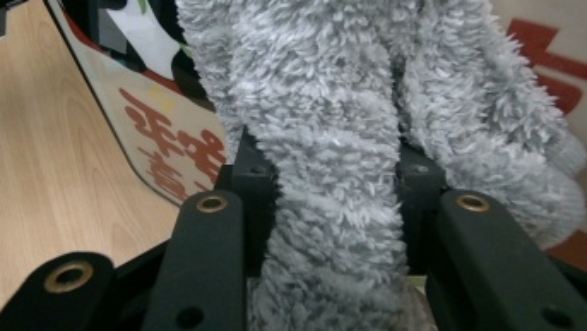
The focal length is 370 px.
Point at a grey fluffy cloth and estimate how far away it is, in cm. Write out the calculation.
Location: (349, 43)
Edges: (230, 140), (528, 67)
Size in pixels = sqrt((528 - 230)^2 + (140 - 67)^2) = 307 px
True size ≈ 6.9 cm
Distance from the camera = focal length * true size / size in pixels = 370 * 6.9 / 307 = 8.3 cm
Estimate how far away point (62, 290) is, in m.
0.054
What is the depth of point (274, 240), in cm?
7.8
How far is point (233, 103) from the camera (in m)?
0.092
